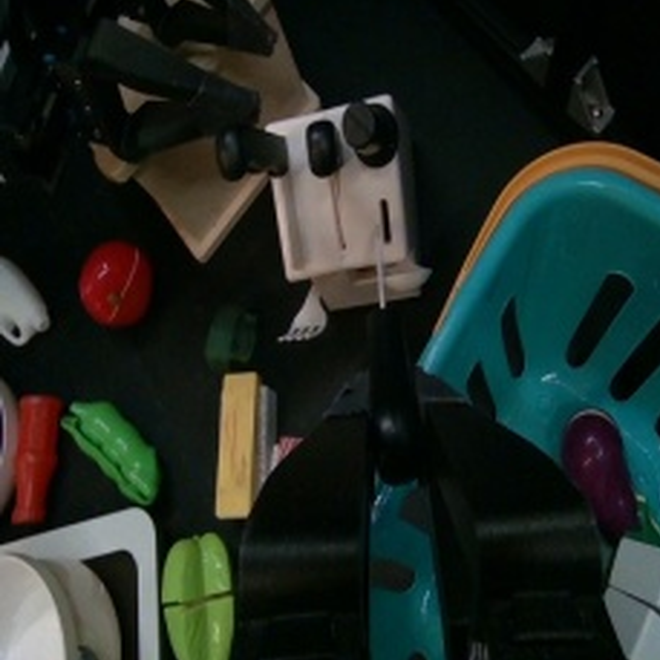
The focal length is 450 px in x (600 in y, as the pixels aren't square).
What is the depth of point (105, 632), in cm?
28.5
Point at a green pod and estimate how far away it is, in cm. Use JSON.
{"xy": [102, 448], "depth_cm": 33.7}
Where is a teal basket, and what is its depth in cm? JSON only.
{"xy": [606, 347], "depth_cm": 27.6}
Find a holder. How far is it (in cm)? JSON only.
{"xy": [341, 217], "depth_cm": 23.9}
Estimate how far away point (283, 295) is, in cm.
35.4
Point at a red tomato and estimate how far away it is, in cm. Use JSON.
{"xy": [116, 283], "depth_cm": 34.7}
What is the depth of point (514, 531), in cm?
7.2
